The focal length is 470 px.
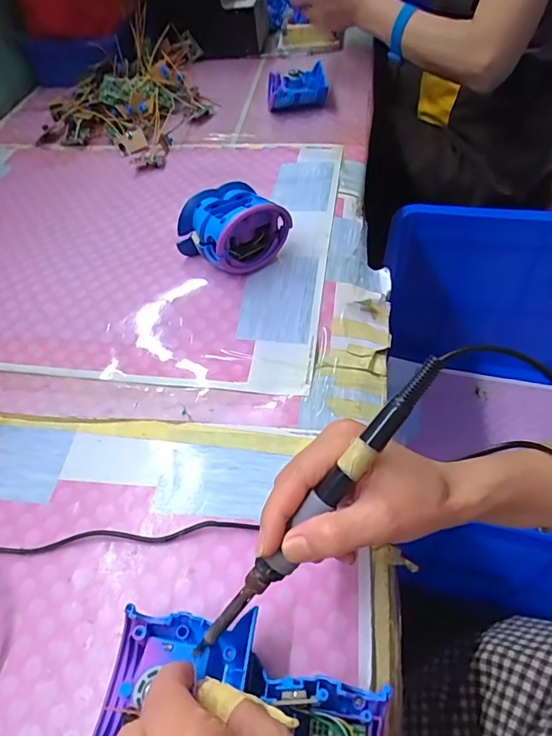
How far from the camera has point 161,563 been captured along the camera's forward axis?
0.33m

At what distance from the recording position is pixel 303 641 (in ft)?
0.98

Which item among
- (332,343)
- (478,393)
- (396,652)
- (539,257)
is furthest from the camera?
(478,393)

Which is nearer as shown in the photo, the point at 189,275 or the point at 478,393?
the point at 189,275

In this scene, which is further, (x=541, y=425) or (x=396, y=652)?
(x=541, y=425)

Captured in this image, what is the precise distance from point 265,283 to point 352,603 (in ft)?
0.96

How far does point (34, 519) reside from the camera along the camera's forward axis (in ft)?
1.18

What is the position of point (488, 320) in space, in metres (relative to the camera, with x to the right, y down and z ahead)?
(0.393, -0.088, 0.871)

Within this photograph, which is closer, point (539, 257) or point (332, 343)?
point (332, 343)

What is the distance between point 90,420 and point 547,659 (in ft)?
1.43

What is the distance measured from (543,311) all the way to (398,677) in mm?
733

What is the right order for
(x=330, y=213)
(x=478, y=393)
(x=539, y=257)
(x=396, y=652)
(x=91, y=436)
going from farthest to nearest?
(x=478, y=393) → (x=539, y=257) → (x=330, y=213) → (x=91, y=436) → (x=396, y=652)

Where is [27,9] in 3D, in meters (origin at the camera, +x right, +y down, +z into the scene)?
(-0.387, -0.557, 0.733)

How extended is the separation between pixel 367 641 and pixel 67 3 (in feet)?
3.01

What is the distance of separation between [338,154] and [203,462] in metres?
0.45

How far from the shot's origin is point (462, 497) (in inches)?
10.56

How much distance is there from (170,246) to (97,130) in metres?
0.32

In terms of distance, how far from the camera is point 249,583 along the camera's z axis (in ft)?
0.86

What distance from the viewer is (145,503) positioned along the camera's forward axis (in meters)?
0.36

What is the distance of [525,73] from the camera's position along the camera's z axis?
723 mm

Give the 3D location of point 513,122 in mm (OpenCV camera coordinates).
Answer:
(426, -441, 846)

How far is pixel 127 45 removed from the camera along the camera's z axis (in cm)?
76.2

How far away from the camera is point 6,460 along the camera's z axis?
0.39 meters
